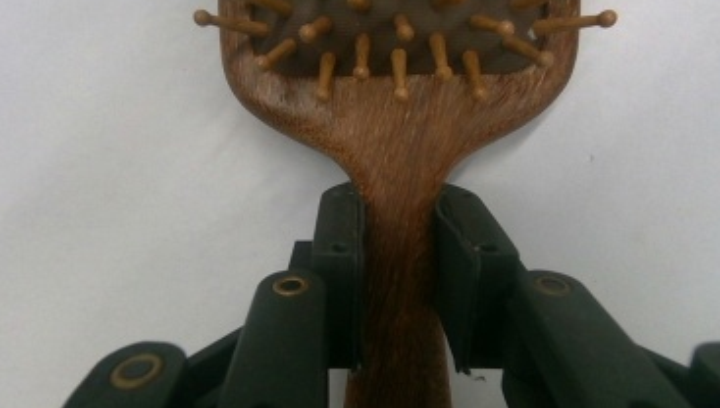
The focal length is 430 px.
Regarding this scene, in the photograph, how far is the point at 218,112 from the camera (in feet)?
0.377

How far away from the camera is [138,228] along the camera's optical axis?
0.115 metres

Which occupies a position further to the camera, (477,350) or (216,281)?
(216,281)

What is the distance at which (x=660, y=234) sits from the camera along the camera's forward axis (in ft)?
0.356

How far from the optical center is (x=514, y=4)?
0.083 m

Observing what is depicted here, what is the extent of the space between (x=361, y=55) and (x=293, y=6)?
17mm

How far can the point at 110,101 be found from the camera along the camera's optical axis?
0.382ft

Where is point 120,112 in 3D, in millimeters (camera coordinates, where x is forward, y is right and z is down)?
(116, -67, -26)

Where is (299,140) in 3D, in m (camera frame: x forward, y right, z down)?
(0.090, -0.013, -0.014)

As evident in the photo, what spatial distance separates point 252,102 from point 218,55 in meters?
0.037

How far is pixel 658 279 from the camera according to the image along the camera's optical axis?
0.108 meters

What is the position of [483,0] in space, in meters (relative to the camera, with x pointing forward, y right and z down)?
(0.084, 0.025, -0.040)

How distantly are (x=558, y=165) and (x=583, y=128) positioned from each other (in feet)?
0.038

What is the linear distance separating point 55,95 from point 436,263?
115 mm

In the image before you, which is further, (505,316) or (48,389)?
(48,389)

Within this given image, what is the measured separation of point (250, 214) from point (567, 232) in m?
0.083

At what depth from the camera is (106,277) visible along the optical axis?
11.6 centimetres

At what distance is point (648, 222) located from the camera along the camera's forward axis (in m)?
0.109

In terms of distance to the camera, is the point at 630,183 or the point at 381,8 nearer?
the point at 381,8

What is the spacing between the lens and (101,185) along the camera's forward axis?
0.116 m

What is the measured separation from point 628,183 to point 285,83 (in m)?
0.089
